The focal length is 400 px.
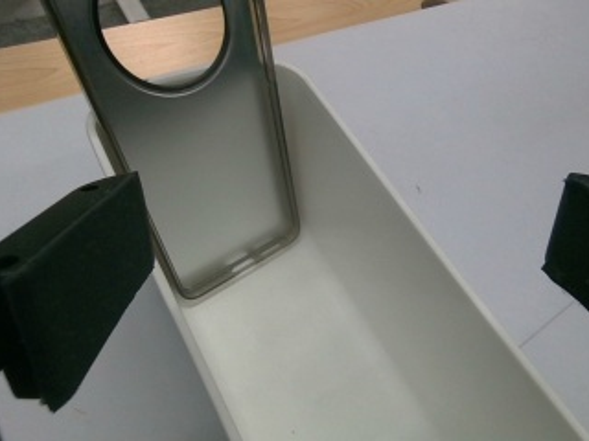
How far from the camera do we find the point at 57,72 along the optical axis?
1.110 feet

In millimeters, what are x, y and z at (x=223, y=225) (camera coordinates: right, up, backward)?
(-38, -3, -222)

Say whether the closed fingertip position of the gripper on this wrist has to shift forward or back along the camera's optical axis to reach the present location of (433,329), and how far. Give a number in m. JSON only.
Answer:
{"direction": "forward", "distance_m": 0.059}

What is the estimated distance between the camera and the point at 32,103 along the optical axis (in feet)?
1.04

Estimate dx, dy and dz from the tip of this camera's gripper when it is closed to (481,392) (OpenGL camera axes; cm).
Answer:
(6.1, -7.3, -4.6)

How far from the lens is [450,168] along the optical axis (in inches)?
11.67

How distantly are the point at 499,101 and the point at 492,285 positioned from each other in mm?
188

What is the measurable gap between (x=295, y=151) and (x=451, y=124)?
0.567 ft

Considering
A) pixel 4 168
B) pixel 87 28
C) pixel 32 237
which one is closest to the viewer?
pixel 32 237

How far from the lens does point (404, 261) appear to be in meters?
0.17

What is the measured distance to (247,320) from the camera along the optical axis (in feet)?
0.72

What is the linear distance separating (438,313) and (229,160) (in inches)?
4.83

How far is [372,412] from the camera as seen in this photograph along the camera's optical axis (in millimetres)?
199

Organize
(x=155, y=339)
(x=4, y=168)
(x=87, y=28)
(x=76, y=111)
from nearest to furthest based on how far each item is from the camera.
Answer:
1. (x=87, y=28)
2. (x=155, y=339)
3. (x=4, y=168)
4. (x=76, y=111)

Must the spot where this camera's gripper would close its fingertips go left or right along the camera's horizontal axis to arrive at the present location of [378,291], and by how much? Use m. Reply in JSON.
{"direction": "right", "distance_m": 0.029}

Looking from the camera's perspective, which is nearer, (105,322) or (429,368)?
(105,322)

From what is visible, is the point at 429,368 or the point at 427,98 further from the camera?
the point at 427,98

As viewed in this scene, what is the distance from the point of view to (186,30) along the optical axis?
0.38 metres

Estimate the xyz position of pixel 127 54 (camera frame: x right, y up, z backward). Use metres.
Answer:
(-0.144, 0.145, -0.358)

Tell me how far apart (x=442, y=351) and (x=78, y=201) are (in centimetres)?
15.0

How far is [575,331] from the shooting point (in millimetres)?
236

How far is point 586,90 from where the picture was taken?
1.218 feet

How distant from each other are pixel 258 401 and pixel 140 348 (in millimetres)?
66

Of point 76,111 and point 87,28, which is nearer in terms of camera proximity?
point 87,28

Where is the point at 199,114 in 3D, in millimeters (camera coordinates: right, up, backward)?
(-42, 48, -184)

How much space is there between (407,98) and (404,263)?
0.21 metres

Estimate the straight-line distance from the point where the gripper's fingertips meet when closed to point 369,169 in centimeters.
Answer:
6.4
